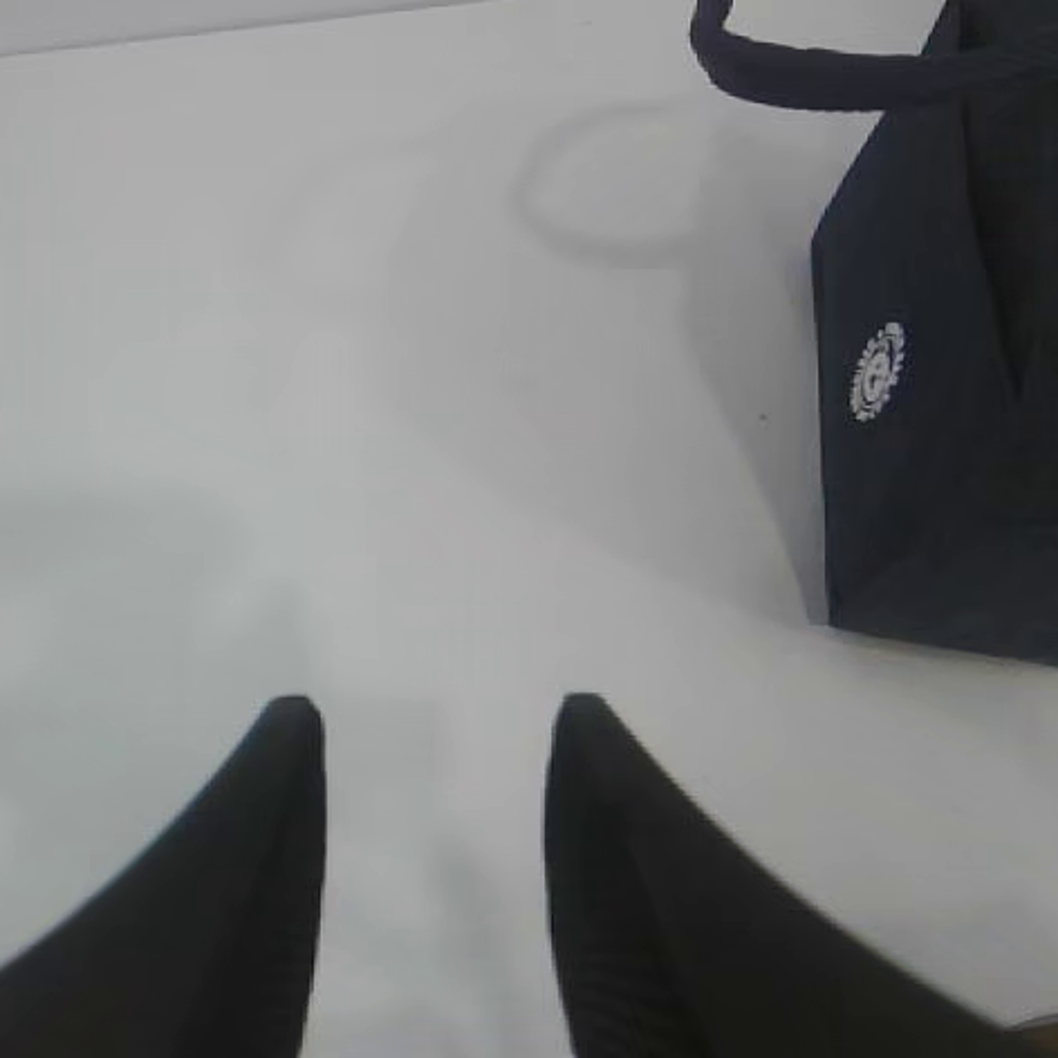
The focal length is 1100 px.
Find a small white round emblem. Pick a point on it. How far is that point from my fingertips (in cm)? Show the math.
Where the fingertips would meet: at (438, 808), depth ≈ 12.0 cm
Small white round emblem: at (877, 368), depth ≈ 37.0 cm
Ahead = object depth - fingertip depth = 37.0 - 12.0 = 25.0 cm
Right of the fingertips ≈ 15.2 cm
Down from the fingertips ≈ -7.3 cm
Total distance = √(ahead² + right² + down²) = √(25.0² + 15.2² + (-7.3)²) = 30.2 cm
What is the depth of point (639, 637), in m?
0.397
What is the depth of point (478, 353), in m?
0.487
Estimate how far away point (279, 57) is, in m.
0.637
